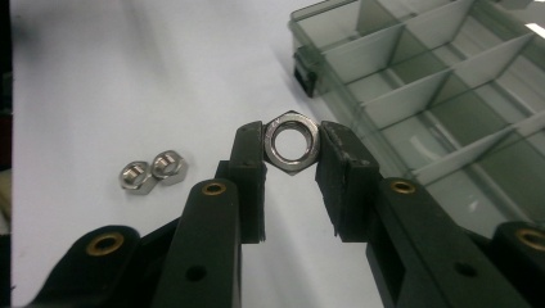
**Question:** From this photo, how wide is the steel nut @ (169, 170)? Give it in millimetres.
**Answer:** Approx. 23 mm

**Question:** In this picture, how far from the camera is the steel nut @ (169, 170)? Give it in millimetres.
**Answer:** Approx. 186 mm

